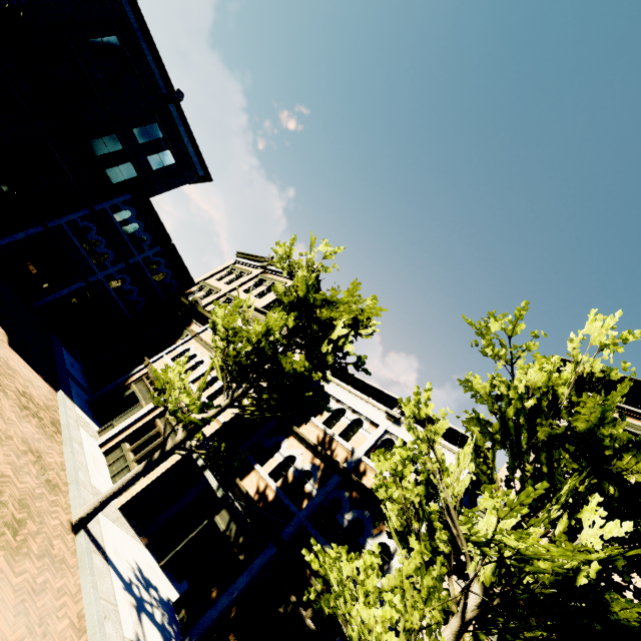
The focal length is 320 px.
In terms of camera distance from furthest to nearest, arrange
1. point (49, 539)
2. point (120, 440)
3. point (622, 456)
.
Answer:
1. point (120, 440)
2. point (49, 539)
3. point (622, 456)

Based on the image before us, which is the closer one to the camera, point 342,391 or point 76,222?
point 342,391

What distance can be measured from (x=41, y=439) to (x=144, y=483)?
3.46m

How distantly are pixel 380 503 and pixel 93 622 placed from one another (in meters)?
7.25

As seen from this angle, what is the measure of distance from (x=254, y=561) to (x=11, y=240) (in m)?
22.8

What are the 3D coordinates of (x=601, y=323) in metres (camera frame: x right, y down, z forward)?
(4.75, 0.04, 5.41)

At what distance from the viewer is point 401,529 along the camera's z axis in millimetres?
7145

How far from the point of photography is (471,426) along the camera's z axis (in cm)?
697

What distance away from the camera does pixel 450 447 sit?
422 inches

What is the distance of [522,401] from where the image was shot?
620cm

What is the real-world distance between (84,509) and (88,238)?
1998cm

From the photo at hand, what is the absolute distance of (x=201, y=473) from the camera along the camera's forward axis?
12.4m

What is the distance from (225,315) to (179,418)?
2917mm

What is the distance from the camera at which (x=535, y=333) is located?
21.2 feet

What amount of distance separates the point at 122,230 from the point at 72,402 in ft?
45.2

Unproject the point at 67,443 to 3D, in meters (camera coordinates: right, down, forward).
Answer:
(-8.36, 4.06, 10.59)

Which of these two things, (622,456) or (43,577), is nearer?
(622,456)

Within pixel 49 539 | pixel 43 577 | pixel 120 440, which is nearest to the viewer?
pixel 43 577

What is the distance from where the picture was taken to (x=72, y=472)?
9430 millimetres

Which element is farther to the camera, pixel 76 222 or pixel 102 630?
pixel 76 222

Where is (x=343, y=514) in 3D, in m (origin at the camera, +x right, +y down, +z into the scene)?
(0.71, 6.08, 10.05)

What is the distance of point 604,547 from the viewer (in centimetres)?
543

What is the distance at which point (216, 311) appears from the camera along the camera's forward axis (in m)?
8.34
